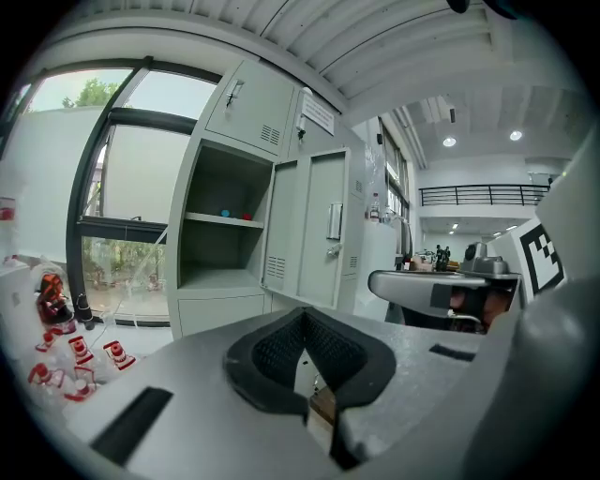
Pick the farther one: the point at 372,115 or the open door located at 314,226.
The point at 372,115.
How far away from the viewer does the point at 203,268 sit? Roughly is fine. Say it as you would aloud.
Fifty-three centimetres.
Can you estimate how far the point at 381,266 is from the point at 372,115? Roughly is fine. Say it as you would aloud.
One hundred seventy-four centimetres.
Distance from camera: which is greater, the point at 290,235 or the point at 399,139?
The point at 399,139.
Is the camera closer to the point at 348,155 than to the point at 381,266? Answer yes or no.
Yes.
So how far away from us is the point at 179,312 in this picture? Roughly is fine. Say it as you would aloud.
Twenty-nine centimetres.
